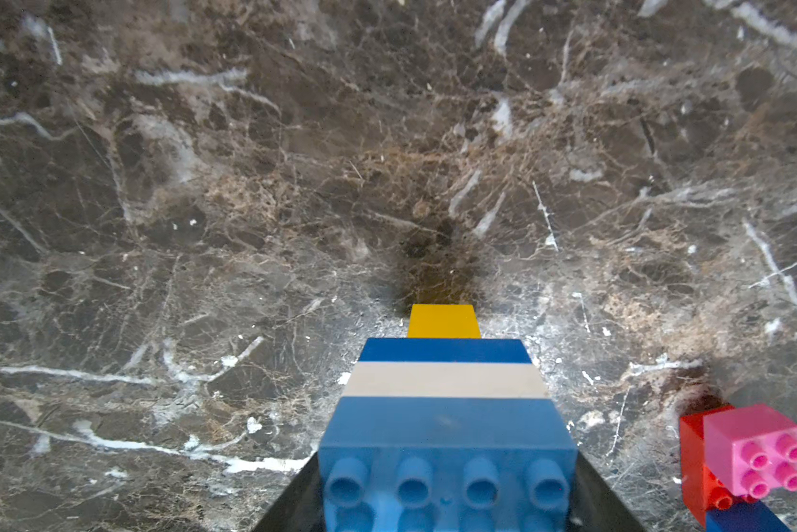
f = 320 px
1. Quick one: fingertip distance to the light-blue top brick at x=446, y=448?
2.3 cm
